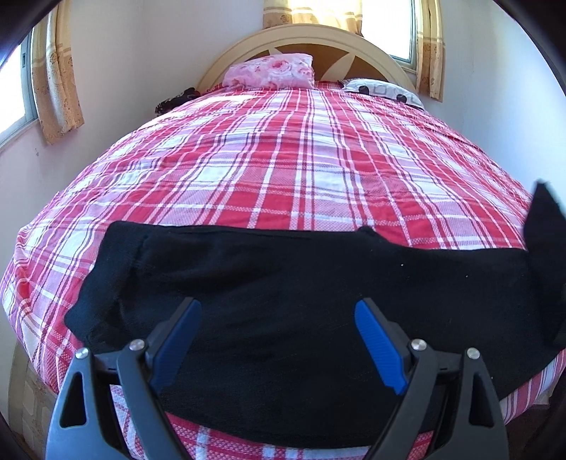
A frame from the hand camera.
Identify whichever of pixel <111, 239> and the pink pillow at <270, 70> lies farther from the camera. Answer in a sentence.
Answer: Out of pixel <111, 239> and the pink pillow at <270, 70>, the one further from the camera is the pink pillow at <270, 70>.
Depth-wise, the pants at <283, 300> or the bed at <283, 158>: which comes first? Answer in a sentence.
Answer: Looking at the pants at <283, 300> and the bed at <283, 158>, the camera sits closer to the pants.
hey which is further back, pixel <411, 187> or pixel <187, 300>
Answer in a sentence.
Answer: Of pixel <411, 187> and pixel <187, 300>, the camera is farther from pixel <411, 187>.
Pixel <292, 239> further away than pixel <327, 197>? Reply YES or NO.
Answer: NO
